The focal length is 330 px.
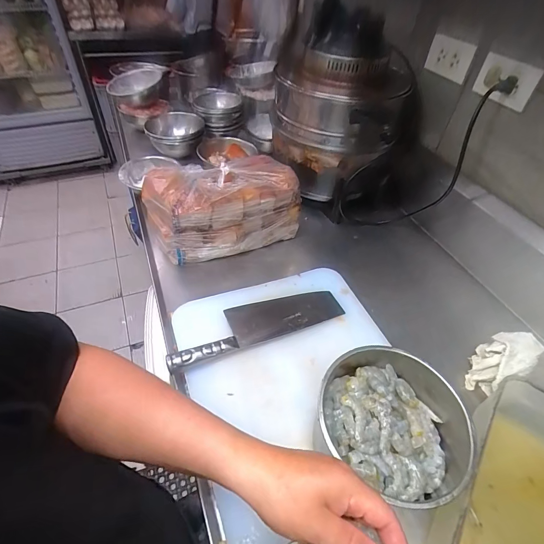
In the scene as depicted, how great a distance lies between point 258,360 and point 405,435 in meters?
0.237

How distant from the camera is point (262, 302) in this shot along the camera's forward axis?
24.53 inches

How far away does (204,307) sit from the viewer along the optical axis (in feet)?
2.010

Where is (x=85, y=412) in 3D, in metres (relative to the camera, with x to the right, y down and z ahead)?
(-0.171, 0.129, 0.304)

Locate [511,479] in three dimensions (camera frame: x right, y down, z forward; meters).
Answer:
(0.340, 0.294, 0.473)

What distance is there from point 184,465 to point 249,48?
5.097ft

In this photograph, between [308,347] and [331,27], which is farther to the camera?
[331,27]

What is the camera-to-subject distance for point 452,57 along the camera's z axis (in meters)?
0.716

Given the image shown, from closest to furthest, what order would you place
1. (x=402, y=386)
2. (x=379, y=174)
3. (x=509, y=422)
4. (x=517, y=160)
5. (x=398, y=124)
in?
(x=402, y=386)
(x=509, y=422)
(x=517, y=160)
(x=398, y=124)
(x=379, y=174)

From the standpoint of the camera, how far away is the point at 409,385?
46.5 cm

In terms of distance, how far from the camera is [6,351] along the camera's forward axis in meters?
0.255

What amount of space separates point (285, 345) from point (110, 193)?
214.8 centimetres

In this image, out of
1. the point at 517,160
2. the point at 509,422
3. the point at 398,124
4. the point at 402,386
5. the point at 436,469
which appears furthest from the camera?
the point at 398,124

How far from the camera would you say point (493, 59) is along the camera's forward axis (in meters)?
0.633

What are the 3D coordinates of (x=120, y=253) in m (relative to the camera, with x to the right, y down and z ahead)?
(-0.876, -0.108, 1.924)

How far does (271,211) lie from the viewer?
0.703m

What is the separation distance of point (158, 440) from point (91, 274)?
1.864 m

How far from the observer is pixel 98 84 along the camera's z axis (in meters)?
2.281

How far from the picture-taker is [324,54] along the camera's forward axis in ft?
2.390

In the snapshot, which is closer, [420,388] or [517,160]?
[420,388]

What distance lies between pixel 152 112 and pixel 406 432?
1.119 m

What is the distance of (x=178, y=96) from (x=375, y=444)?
69.32 inches

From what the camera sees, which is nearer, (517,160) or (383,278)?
(517,160)
